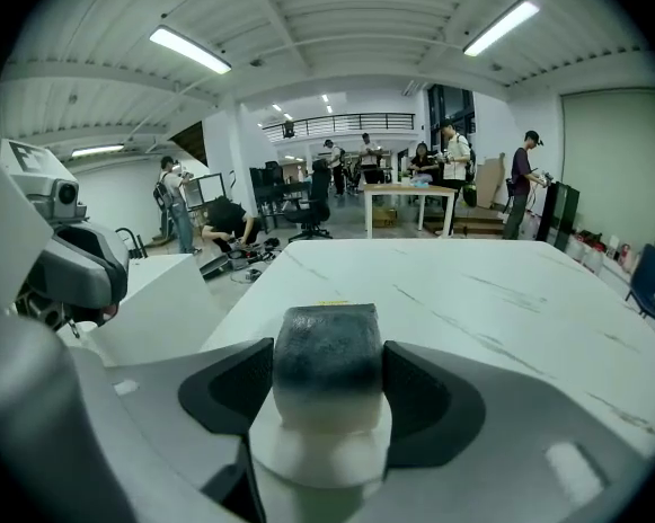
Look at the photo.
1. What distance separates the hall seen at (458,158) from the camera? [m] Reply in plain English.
Relative to the camera, the hall seen at (458,158) sits at a depth of 1.679 metres.
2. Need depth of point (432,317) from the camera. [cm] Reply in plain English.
In this image, the depth of point (432,317) is roughly 16.7 centimetres.
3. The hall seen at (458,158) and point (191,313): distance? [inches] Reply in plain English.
The estimated distance from point (191,313) to the hall seen at (458,158) is 126.2 inches.
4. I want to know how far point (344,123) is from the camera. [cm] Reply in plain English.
Seen from the camera, point (344,123) lies at a depth of 474.9 centimetres.
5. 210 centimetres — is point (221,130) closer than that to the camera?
No.
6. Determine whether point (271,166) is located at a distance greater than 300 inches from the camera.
No.
